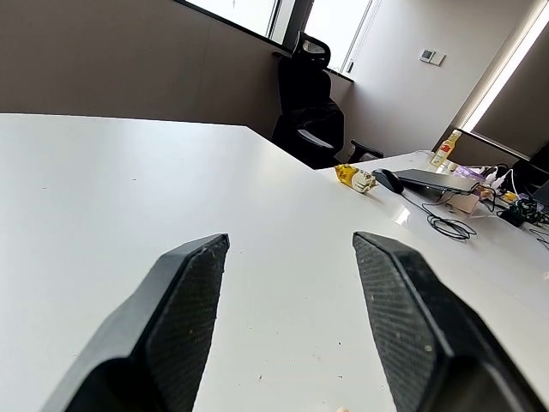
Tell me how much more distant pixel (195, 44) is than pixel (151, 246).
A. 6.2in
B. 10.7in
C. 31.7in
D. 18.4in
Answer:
C. 31.7in
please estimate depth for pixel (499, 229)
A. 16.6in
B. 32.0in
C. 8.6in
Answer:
B. 32.0in
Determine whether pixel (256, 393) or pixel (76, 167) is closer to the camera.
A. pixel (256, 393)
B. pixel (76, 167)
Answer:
A. pixel (256, 393)
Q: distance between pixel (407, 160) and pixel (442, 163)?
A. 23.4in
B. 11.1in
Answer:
B. 11.1in
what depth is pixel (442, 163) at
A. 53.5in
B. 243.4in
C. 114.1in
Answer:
A. 53.5in
